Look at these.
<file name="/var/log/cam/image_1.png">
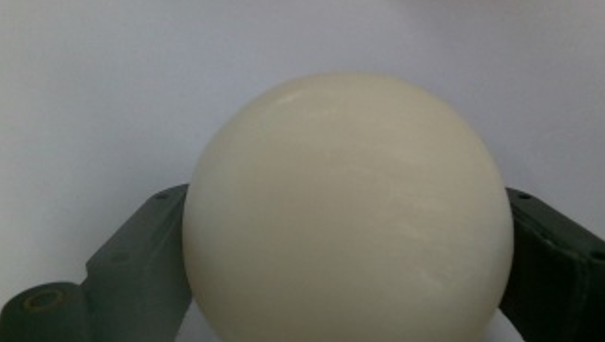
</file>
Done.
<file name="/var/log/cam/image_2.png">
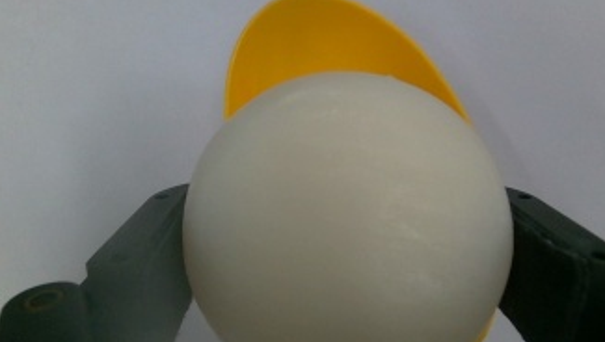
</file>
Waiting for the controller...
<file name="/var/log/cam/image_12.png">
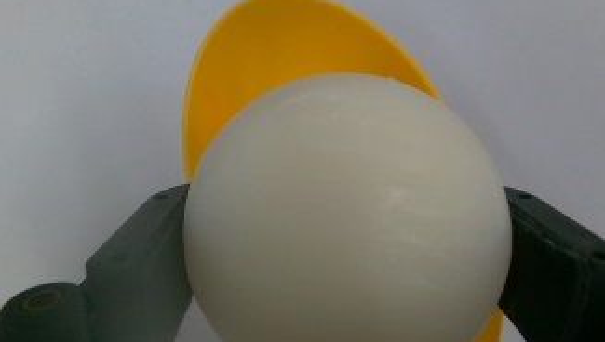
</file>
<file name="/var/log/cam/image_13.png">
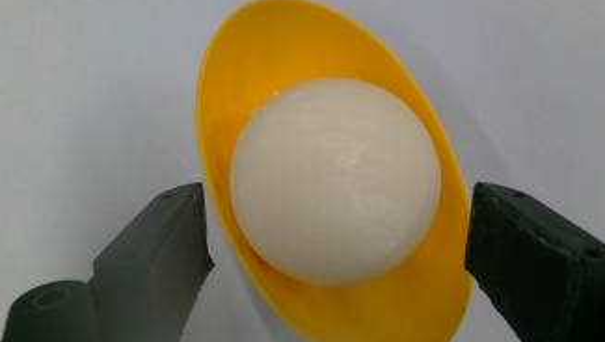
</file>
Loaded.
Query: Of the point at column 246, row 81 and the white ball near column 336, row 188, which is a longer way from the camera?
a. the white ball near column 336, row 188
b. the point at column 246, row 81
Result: b
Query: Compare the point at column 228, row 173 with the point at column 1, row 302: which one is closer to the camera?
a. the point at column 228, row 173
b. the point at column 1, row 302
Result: a
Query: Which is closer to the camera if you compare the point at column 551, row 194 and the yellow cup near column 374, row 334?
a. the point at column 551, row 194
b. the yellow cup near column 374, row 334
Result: b
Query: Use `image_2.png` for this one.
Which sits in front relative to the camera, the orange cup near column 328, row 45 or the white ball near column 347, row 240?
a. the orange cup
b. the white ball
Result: b
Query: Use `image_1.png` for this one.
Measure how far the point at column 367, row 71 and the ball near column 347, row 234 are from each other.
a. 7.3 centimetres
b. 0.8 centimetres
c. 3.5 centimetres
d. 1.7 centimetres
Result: a
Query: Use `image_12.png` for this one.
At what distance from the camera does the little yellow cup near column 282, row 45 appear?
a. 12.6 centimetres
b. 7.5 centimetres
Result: a
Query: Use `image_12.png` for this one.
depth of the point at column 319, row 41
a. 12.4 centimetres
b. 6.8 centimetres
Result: a
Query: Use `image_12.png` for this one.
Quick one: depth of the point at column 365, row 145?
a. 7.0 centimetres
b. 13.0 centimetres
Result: a
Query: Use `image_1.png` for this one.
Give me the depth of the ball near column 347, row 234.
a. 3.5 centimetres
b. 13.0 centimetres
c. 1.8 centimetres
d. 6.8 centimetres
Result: d
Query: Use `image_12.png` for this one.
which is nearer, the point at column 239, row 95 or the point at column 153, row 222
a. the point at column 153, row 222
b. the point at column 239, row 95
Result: a
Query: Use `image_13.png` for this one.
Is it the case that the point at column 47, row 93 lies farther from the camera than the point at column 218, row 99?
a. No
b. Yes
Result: b
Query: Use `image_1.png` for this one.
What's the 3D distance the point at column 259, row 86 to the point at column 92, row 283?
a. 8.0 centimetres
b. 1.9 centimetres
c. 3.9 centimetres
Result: a
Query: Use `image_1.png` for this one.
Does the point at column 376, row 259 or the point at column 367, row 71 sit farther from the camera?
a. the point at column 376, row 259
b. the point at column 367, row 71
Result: b
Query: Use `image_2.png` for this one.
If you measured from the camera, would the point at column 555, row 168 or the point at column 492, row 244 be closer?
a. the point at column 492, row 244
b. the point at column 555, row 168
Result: a
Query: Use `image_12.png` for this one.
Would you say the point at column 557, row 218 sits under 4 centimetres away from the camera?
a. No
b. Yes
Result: a
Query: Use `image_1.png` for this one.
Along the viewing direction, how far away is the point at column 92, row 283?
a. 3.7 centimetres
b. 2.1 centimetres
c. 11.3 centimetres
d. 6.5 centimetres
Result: d
